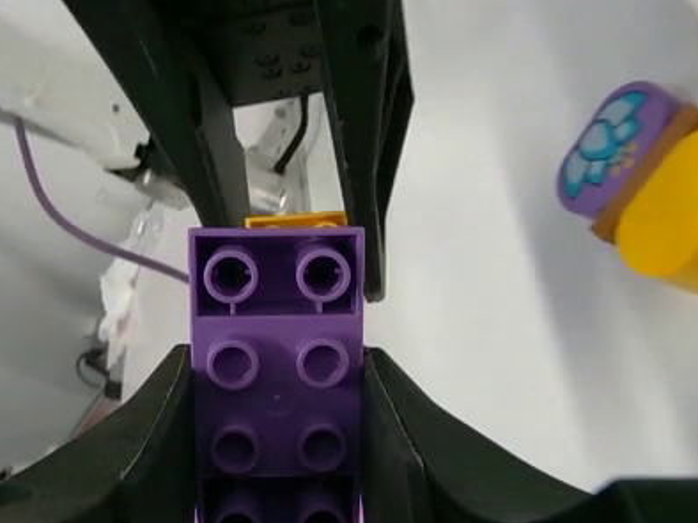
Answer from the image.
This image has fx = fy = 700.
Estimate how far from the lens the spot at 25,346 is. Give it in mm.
1450 mm.
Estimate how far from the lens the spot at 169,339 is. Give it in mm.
864 mm.
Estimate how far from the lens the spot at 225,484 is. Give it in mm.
129 mm.
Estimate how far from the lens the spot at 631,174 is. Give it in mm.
300 mm.
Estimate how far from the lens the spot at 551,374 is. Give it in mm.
344 mm.
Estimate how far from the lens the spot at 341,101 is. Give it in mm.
191 mm.
